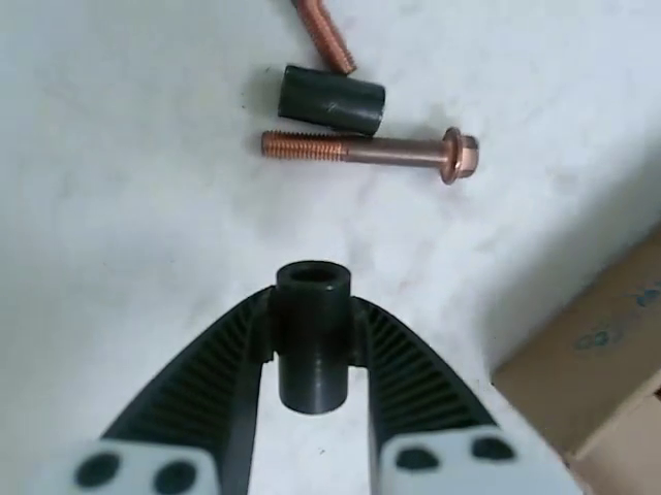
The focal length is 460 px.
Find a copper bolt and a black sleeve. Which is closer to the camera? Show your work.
Copper bolt: pixel (367, 151), depth ≈ 15.7 cm
Black sleeve: pixel (313, 352), depth ≈ 11.9 cm
Compare the depths: 11.9 < 15.7
Closer: black sleeve
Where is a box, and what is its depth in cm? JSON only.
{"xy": [598, 383], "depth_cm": 14.9}
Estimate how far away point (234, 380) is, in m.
0.095
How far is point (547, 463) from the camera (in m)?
0.076
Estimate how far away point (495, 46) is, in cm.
17.2
